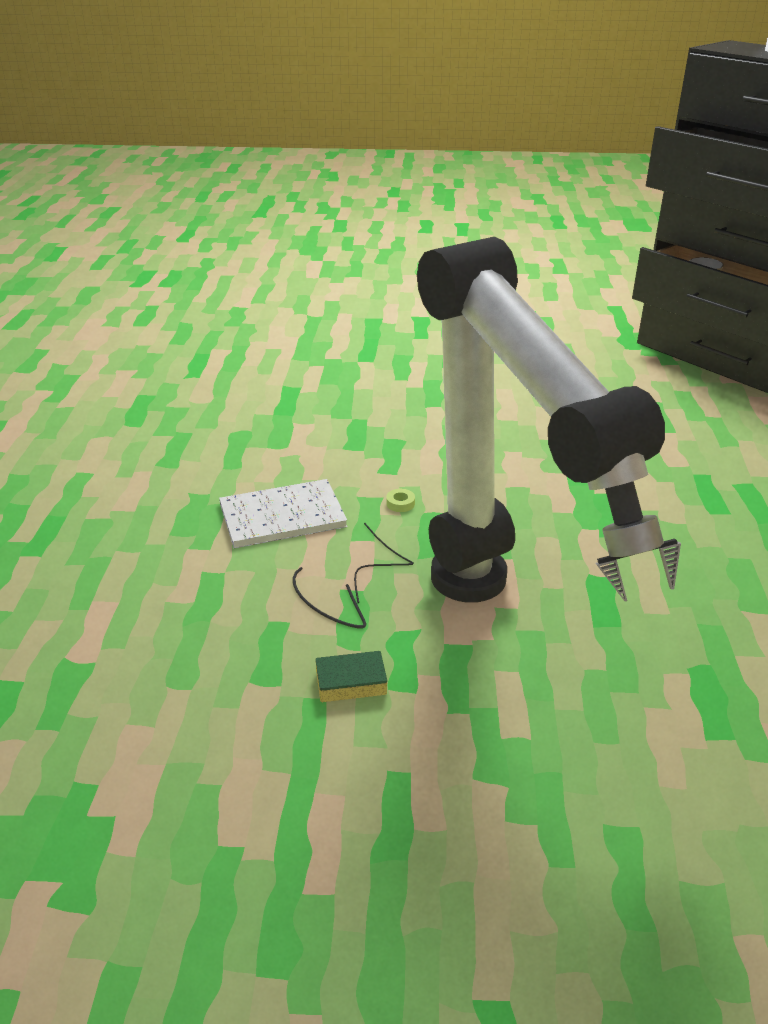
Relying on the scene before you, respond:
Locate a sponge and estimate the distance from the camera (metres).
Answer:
(351,676), 1.475 metres

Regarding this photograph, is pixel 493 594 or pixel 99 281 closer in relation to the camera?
pixel 493 594

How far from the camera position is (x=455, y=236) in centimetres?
334.1

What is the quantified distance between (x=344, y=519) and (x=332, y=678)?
0.463m

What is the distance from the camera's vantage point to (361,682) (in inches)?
57.63

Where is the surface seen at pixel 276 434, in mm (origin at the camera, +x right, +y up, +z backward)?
(-258, 186, -2170)

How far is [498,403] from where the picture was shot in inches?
90.49

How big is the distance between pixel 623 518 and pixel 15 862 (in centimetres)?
96.0

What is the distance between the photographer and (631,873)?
1224 mm

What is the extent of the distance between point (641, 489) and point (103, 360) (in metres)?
1.478

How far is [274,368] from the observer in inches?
96.71

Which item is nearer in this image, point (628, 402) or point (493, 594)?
point (628, 402)

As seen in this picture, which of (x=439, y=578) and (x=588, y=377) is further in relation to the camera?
(x=439, y=578)

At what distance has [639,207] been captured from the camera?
3631 millimetres

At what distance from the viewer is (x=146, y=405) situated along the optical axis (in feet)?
7.500

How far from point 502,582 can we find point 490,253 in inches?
23.75

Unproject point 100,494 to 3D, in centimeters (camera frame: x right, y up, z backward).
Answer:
(-61.4, 3.8, -196.1)

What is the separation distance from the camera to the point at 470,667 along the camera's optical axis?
1.539 metres
